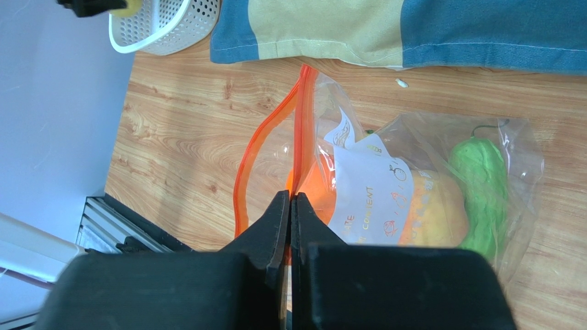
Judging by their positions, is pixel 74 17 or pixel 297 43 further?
pixel 74 17

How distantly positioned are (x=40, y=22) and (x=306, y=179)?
692 mm

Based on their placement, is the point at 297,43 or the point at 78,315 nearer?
the point at 78,315

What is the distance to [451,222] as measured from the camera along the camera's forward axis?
285mm

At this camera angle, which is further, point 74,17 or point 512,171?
point 74,17

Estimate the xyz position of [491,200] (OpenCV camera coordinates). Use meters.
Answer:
(0.198, 0.036, 0.287)

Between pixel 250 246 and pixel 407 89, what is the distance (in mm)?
327

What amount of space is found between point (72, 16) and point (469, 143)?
0.737 m

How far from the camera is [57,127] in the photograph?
0.632 metres

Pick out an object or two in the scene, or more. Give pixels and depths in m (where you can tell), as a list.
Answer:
- orange-red zipper (297, 123)
- green fruit (478, 182): 0.290 m

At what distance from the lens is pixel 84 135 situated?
2.210 ft

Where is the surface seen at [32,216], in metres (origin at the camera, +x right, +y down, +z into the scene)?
(-0.576, 0.117, 0.655)

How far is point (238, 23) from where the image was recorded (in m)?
0.387

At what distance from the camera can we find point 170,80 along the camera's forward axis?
0.593 m

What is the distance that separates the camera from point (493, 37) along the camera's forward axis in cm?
24.2

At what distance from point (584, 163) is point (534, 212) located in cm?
5.8

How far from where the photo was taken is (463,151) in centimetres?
30.0

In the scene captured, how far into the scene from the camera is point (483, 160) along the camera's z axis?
29.0cm
